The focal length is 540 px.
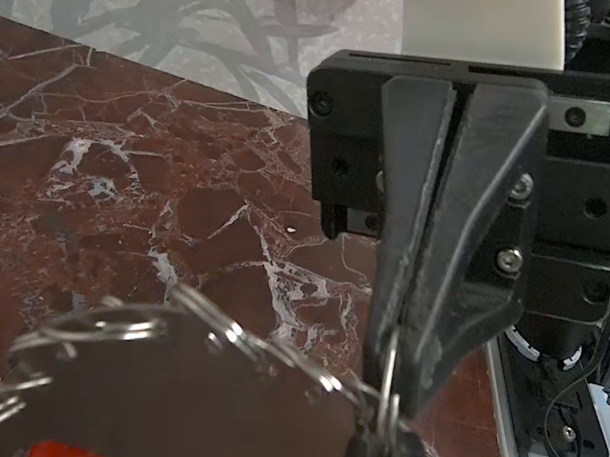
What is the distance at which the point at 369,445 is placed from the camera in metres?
0.093

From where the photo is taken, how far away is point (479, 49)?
0.154m

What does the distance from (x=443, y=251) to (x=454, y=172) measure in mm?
21

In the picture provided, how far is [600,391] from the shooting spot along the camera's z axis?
0.434 m

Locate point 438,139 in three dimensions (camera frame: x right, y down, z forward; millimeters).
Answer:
(34, -21, 129)

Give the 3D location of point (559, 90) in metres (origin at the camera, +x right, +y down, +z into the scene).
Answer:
(0.076, -0.038, 0.149)

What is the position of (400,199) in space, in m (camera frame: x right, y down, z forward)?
(0.022, -0.006, 0.120)

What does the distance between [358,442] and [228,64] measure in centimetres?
65.9

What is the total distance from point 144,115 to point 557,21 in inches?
19.33

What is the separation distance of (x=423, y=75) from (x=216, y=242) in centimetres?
33.4

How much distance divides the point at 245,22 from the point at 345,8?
0.127 meters

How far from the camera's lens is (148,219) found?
1.518ft

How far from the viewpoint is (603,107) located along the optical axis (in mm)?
143

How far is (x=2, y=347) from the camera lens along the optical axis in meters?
0.357

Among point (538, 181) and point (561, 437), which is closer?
point (538, 181)

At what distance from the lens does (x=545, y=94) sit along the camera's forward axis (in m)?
0.133

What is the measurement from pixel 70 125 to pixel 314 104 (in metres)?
0.424

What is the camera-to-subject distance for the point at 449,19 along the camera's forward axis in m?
0.151

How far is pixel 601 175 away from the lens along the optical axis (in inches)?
5.71

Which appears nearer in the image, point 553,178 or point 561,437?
point 553,178
